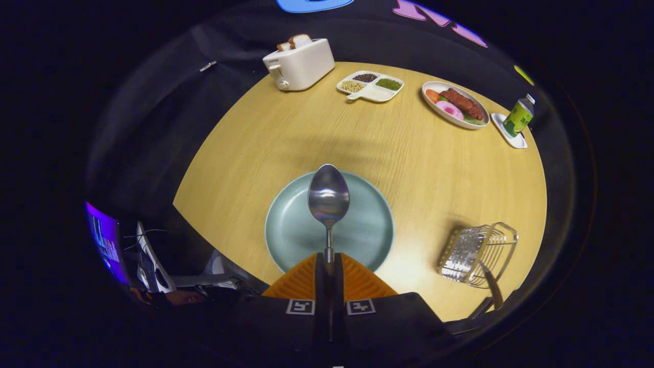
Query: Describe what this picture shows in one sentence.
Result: A gripper holds a metal spoon over a plate on a wooden table, with a toaster holding bread, a divided dish, a plate of food, a small bottle and a wire basket around it.
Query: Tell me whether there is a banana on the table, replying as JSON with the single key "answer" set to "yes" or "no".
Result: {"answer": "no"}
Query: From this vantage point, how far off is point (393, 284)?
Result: Point (393, 284) sits about 217 mm away.
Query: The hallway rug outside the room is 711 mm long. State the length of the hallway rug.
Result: 711 mm
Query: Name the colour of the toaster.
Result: White
